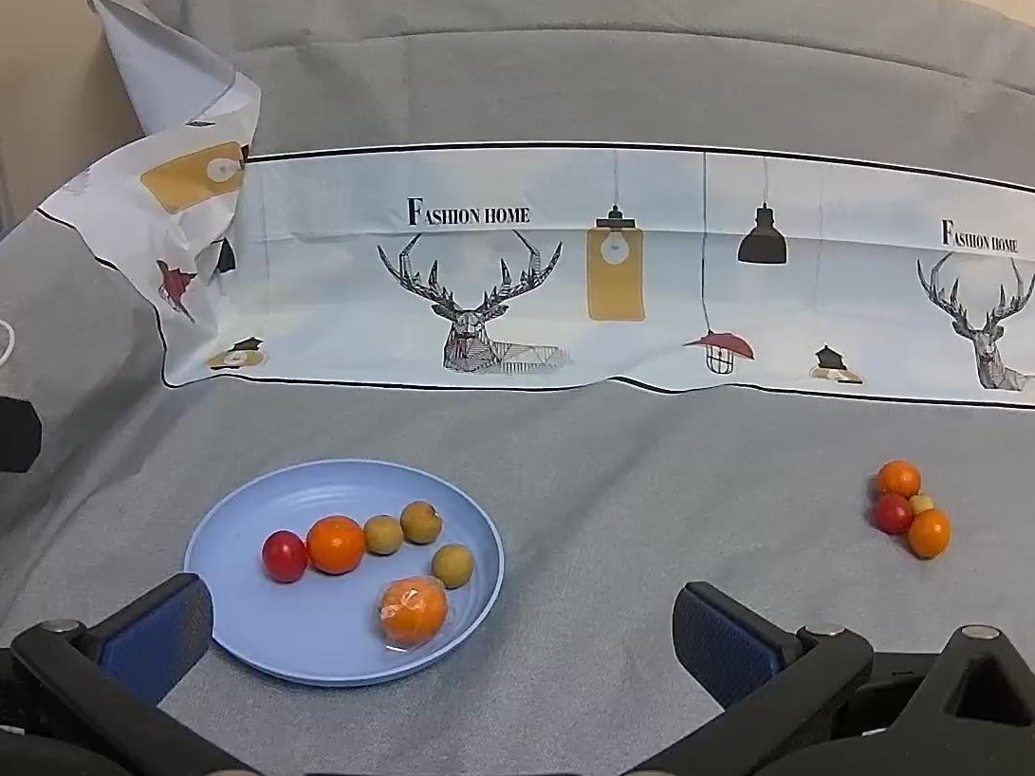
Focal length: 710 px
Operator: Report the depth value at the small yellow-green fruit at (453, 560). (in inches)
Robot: 17.1
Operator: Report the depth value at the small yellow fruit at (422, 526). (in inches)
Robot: 18.3
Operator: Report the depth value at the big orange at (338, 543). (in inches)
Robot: 17.2
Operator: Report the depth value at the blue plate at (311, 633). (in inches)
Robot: 15.9
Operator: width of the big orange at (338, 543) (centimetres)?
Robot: 3.7
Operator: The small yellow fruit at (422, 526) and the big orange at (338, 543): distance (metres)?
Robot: 0.060
